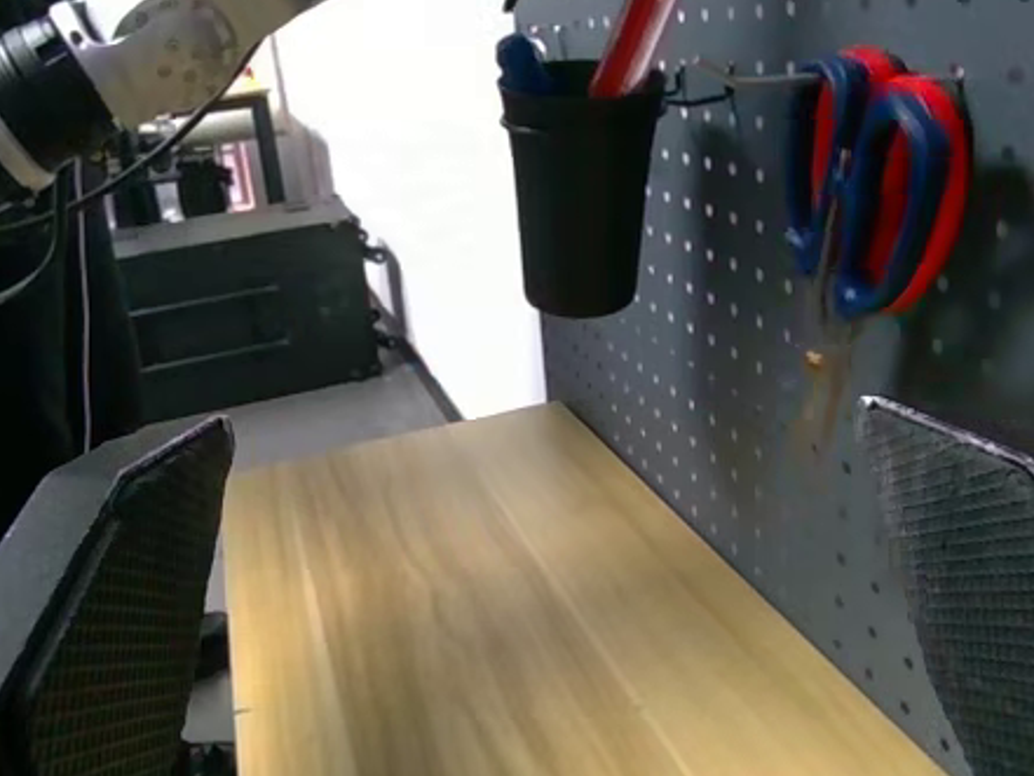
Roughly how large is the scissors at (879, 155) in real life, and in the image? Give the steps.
True size ≈ 8.9 cm
Edge pixels: (867, 314), (888, 52)
Size in pixels = √((888 − 867)² + (314 − 52)²) = 263 px
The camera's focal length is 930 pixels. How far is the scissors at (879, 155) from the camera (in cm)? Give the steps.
Depth = focal length × true size / size in pixels = 930 × 8.9 / 263 = 31.5 cm
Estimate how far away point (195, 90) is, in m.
0.37
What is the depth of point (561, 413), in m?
0.77
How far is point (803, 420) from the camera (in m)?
0.44
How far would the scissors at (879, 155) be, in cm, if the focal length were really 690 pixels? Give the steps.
Depth = focal length × true size / size in pixels = 690 × 8.9 / 263 = 23.3 cm
